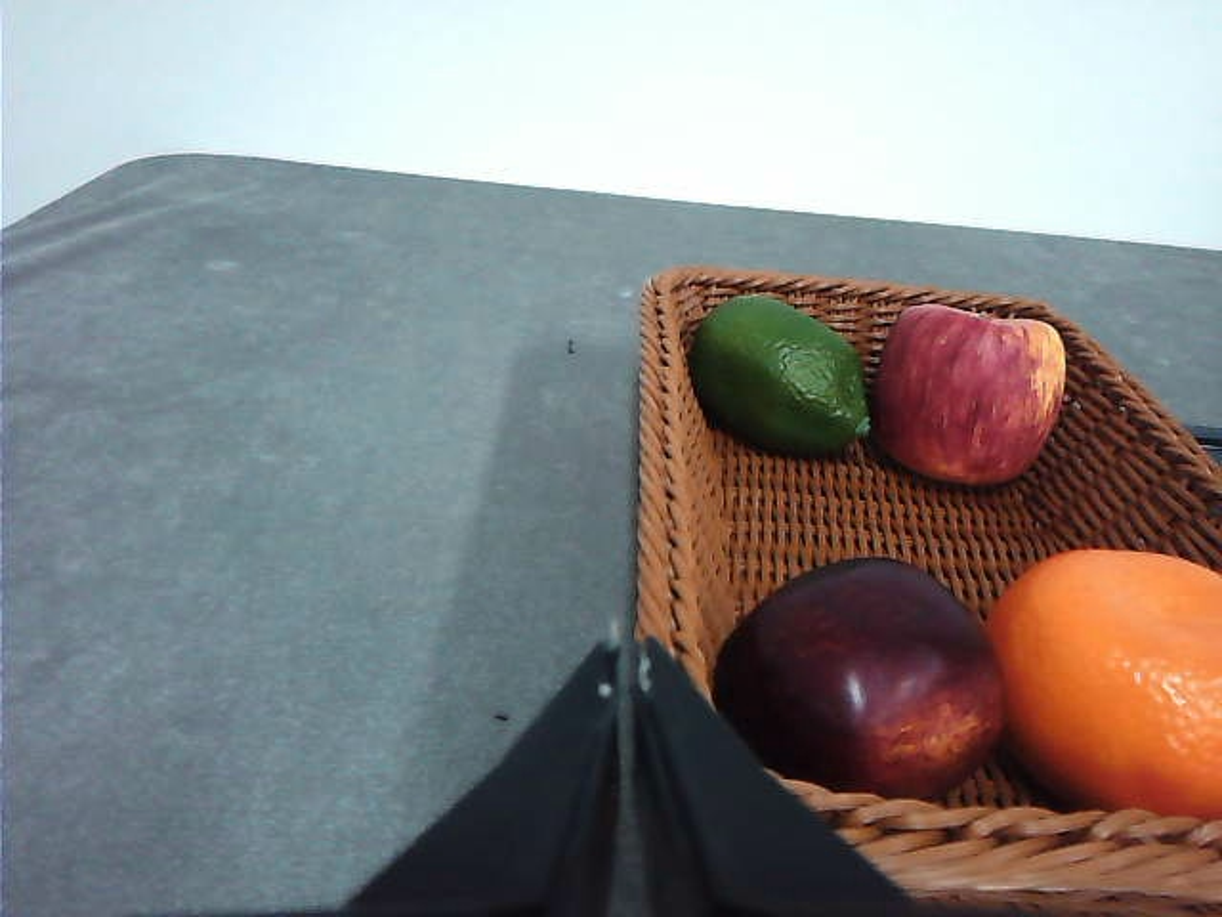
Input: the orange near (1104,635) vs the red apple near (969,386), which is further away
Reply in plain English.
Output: The red apple is the more distant one.
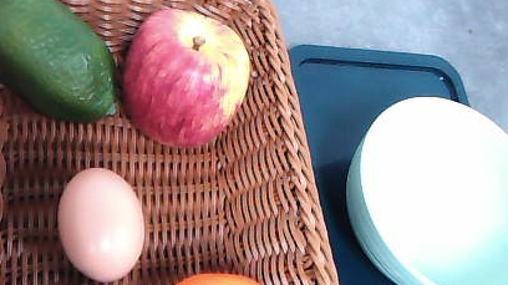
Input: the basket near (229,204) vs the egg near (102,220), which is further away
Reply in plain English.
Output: The basket is the more distant one.
